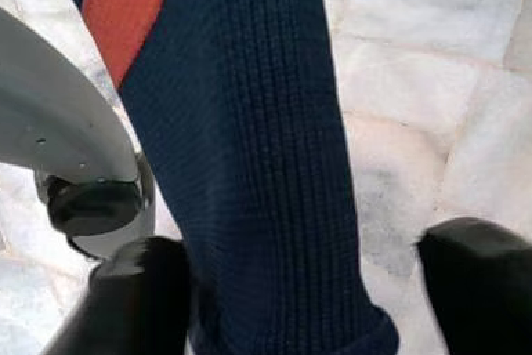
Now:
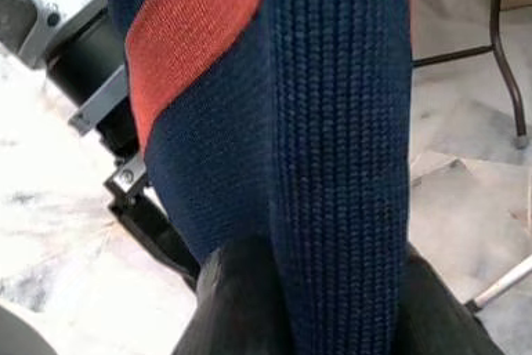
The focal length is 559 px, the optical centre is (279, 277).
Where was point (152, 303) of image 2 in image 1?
hidden
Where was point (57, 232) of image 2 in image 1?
hidden
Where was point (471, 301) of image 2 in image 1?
out of view
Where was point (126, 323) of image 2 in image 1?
hidden
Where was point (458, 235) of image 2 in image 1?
out of view
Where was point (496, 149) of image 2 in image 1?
out of view
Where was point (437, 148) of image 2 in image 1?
out of view
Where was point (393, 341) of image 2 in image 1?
on the gripper
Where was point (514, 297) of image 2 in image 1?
out of view
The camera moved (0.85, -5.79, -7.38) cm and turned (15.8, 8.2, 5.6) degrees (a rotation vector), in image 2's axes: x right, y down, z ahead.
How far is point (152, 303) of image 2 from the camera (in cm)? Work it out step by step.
In image 1: hidden, so can't triangulate
Depth by eye ≈ 99.8 cm
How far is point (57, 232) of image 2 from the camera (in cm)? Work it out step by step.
In image 1: hidden, so can't triangulate
Depth by eye ≈ 105.0 cm
